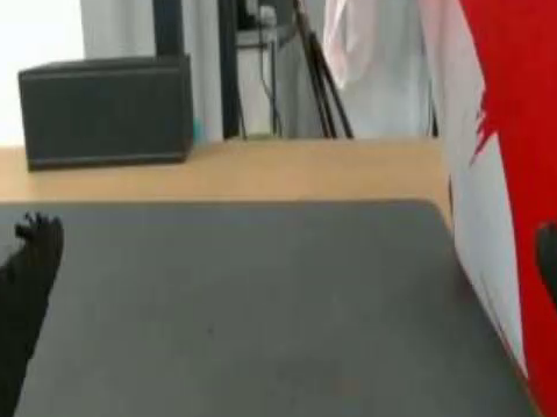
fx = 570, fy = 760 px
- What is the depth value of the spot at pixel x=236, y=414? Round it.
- About 30 cm.
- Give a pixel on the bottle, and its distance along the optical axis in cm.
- No bottle in view.
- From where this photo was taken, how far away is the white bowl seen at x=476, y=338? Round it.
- White bowl not visible.
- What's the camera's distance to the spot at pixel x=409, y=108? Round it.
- About 311 cm.
